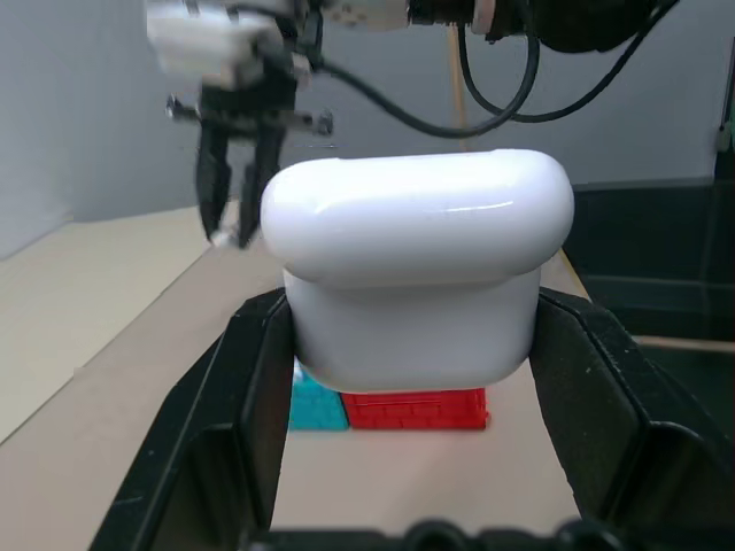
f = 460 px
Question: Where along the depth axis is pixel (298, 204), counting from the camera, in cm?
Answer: roughly 6.9 cm

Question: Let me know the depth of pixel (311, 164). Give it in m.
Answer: roughly 0.075 m

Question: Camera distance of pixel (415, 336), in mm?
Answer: roughly 87 mm

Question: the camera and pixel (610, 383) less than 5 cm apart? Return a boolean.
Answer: false

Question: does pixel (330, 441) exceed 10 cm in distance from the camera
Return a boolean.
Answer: true

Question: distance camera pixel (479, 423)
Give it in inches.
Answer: roughly 8.8 in

